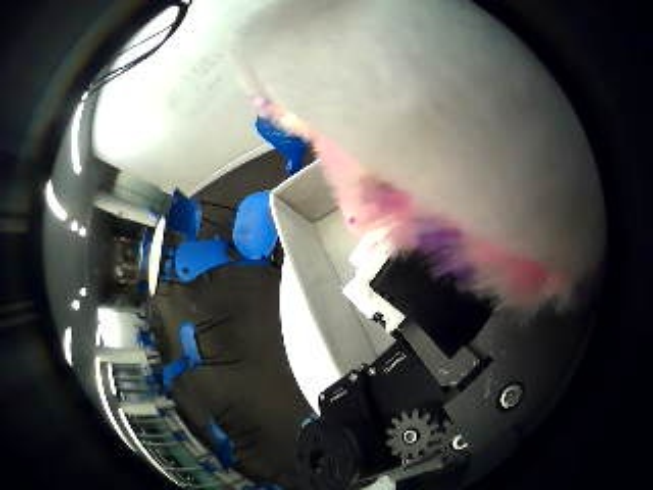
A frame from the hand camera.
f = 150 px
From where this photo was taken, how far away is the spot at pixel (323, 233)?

Depth: 35.6 centimetres.

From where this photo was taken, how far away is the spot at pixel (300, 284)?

Depth: 18.5 centimetres.

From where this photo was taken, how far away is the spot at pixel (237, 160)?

Depth: 210.2 centimetres.

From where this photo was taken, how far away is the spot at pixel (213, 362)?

Depth: 103.2 centimetres.

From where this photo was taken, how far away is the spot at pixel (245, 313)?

Depth: 146.0 centimetres.

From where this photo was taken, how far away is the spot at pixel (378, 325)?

Depth: 26.9 centimetres.

